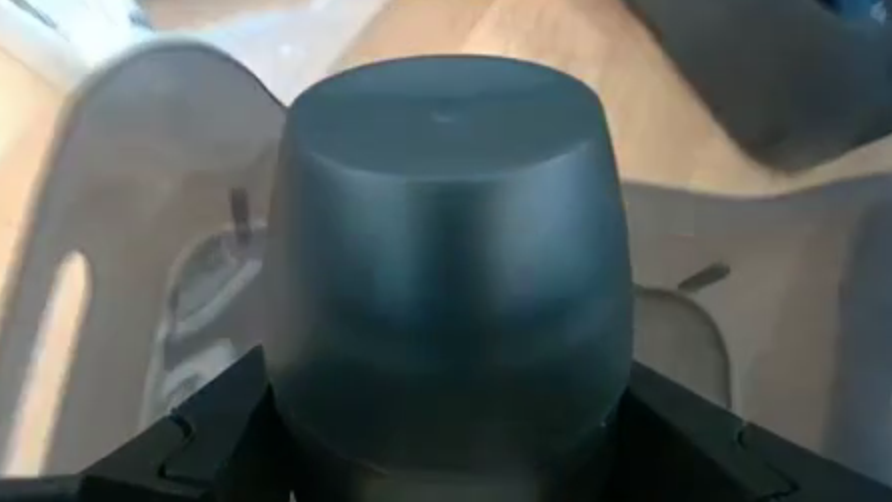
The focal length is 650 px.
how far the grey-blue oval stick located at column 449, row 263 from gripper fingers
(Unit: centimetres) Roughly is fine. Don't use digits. five centimetres
